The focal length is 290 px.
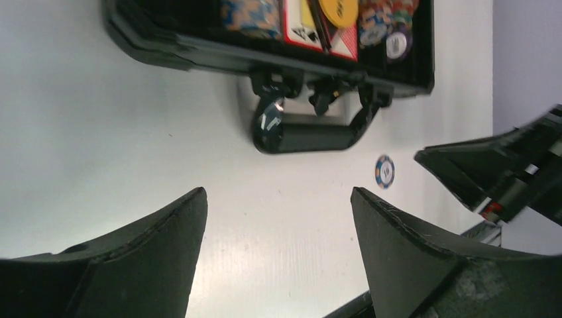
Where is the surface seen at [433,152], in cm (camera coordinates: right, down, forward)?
(15.9, -0.8, 29.7)

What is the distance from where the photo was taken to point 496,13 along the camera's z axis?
64.8 centimetres

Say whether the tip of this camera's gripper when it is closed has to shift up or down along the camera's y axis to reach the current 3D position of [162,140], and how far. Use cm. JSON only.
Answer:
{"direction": "up", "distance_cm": 3.0}

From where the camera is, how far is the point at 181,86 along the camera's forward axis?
192 millimetres

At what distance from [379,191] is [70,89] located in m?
0.31

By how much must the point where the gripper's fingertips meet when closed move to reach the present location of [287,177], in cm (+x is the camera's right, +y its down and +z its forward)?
(0.6, -0.3, 10.3)

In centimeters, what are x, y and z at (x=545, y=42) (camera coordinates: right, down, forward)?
(55.0, -24.7, 59.1)

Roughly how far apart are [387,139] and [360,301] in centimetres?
19.6

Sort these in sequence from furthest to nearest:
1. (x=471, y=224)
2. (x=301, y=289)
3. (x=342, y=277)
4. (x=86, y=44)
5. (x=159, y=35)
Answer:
(x=471, y=224) → (x=342, y=277) → (x=301, y=289) → (x=86, y=44) → (x=159, y=35)

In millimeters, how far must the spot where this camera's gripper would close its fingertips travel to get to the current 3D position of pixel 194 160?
79

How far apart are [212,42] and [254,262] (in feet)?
0.55

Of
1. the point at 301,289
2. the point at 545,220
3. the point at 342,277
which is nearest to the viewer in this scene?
the point at 301,289

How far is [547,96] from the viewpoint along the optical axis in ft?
1.95

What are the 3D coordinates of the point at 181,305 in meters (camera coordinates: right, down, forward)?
(-0.040, 0.057, 0.111)

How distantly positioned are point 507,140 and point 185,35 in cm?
26.3

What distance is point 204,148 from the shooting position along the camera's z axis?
0.666ft

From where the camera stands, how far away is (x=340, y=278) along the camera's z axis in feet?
0.99

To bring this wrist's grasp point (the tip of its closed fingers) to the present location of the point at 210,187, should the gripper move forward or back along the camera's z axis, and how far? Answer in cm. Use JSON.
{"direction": "forward", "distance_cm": 5.7}

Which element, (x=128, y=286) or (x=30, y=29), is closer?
(x=128, y=286)

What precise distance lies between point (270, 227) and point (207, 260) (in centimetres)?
5.9

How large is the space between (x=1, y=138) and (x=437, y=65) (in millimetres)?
508

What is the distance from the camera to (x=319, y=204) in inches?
11.00

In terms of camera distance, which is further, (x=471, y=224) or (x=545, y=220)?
(x=545, y=220)

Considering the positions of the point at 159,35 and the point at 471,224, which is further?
the point at 471,224

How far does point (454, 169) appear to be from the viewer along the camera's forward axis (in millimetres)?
283

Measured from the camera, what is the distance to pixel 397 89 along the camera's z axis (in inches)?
11.15

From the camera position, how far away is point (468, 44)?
52.9 cm
